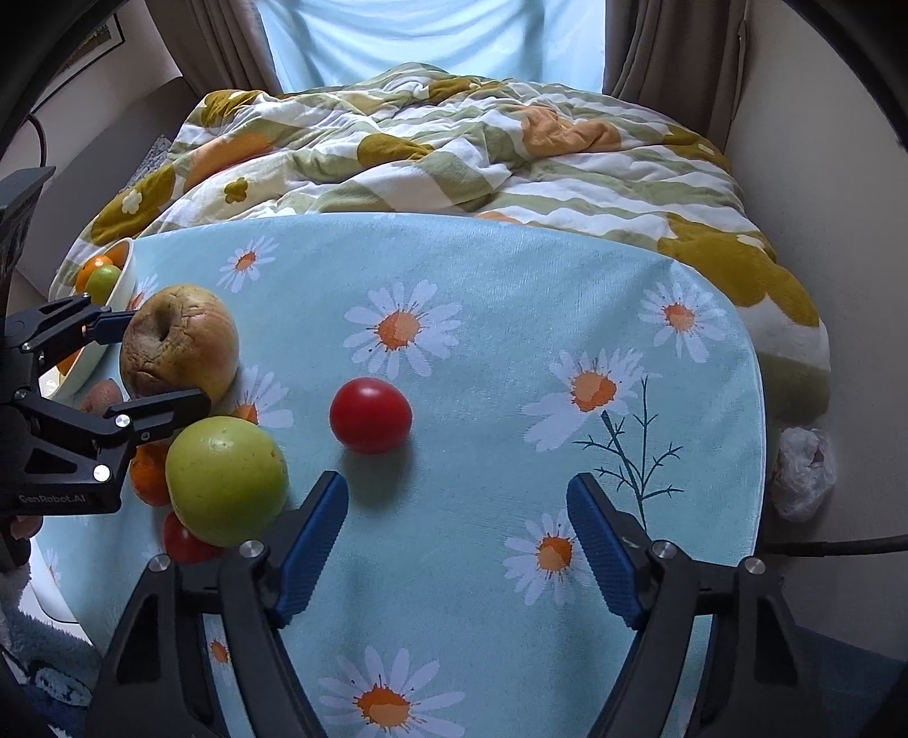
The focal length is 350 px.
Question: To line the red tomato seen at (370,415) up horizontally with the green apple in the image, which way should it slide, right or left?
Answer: left

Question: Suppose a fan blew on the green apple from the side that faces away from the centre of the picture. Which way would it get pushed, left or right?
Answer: right

